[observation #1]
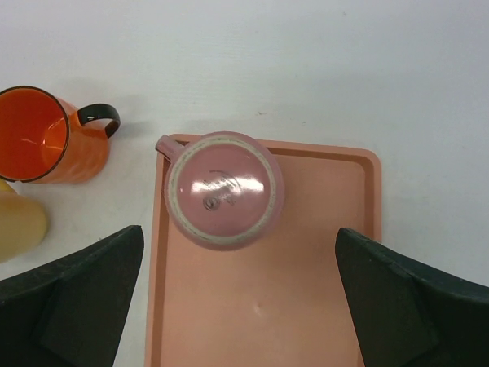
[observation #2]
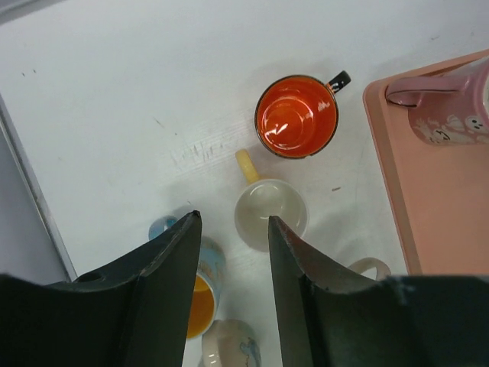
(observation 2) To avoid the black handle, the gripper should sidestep left.
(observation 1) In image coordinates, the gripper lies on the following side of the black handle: right.
